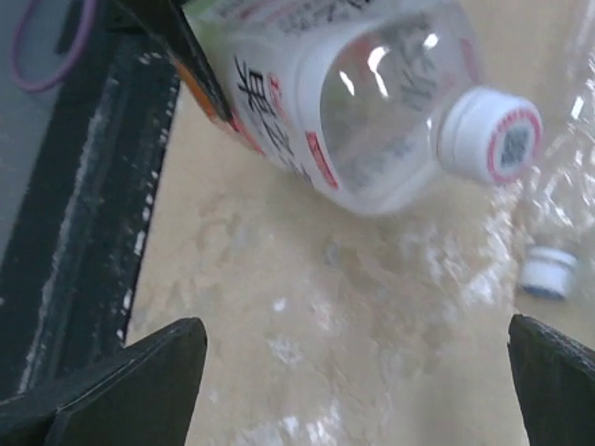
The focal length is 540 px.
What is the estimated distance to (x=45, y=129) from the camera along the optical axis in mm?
475

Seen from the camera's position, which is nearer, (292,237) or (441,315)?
(441,315)

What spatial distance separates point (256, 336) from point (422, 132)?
196 mm

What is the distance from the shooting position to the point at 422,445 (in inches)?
11.27

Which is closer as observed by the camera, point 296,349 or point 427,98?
point 427,98

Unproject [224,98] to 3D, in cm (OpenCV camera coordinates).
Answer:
(-3.2, -5.5, 24.8)

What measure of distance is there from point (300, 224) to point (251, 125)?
141mm

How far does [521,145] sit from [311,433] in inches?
8.26

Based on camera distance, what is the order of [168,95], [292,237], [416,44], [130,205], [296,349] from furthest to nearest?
[168,95] → [130,205] → [292,237] → [296,349] → [416,44]

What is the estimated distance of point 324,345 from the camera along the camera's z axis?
330mm

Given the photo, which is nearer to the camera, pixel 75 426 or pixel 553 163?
pixel 75 426

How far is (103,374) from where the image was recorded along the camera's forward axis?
10.4 centimetres

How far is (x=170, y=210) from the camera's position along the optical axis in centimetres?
41.1

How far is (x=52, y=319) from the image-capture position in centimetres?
38.9

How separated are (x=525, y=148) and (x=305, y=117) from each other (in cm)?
7.8

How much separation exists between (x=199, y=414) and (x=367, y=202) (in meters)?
0.20

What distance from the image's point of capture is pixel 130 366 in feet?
0.35

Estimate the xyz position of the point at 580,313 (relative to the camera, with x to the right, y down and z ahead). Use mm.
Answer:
(166, 53, 292)

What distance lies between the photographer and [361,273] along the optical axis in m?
0.34

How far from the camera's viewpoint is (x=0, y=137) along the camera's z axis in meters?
0.48

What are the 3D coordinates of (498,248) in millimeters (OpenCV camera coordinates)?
(127, 16, 325)

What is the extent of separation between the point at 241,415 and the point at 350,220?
5.70 inches

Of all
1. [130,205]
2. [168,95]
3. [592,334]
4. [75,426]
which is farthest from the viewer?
[168,95]
